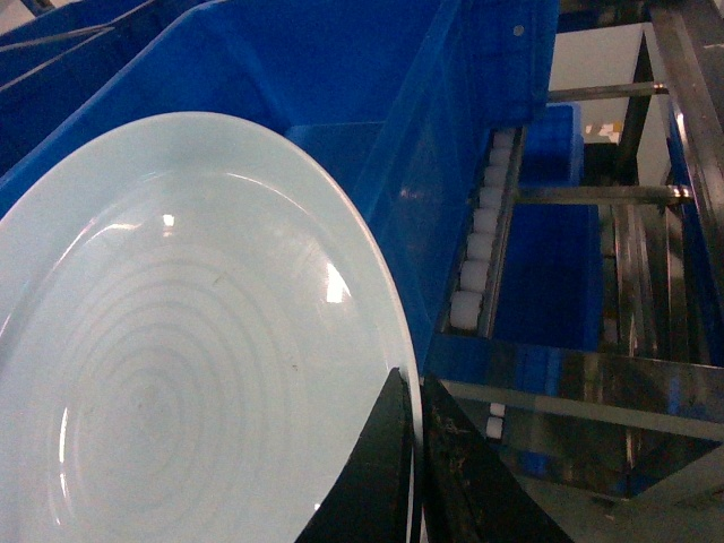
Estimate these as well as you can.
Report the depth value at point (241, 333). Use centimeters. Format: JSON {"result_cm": 12.5}
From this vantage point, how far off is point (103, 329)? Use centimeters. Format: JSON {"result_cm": 14.8}
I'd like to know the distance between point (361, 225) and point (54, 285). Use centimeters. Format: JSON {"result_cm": 12.5}
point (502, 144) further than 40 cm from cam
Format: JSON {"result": true}
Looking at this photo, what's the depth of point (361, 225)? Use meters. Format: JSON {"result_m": 0.092}
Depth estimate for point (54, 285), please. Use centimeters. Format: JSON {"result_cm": 15.5}
